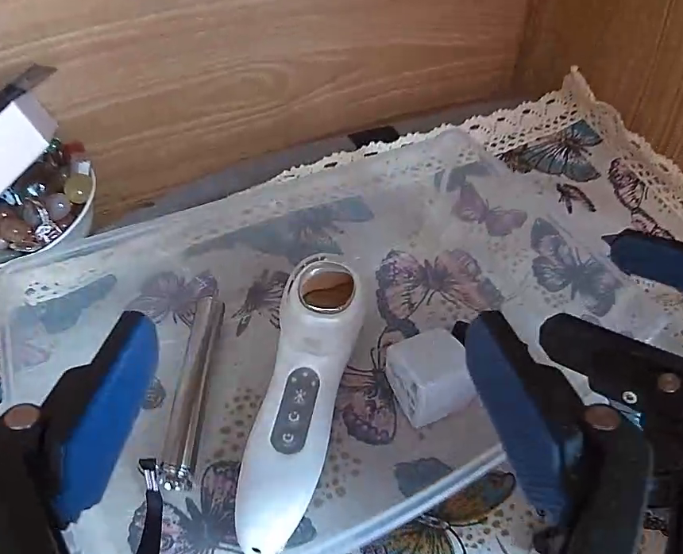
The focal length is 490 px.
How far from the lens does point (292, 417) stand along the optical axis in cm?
20.8

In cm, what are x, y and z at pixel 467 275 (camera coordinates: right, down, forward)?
(7.8, 0.1, 29.7)

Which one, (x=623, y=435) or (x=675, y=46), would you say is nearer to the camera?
(x=623, y=435)

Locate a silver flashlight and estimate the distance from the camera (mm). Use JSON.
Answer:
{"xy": [194, 385], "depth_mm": 231}

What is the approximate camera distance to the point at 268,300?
275mm

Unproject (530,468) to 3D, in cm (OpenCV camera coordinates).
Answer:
(3.6, 3.8, 8.4)

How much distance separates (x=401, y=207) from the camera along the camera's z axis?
331mm

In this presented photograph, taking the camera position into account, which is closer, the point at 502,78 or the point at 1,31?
the point at 1,31

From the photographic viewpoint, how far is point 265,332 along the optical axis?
0.855 ft

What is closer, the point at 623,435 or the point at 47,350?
the point at 623,435

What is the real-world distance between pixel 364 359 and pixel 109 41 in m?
0.25

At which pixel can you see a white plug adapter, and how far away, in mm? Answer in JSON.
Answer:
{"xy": [429, 377], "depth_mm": 209}

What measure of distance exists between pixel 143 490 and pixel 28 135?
0.19 m

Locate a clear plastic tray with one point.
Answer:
(234, 218)

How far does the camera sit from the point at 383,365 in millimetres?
251

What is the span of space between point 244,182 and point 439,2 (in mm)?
225

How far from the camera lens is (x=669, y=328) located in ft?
0.86

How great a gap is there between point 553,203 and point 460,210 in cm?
7.6

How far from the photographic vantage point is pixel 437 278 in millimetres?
294

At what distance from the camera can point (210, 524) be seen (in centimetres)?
19.0
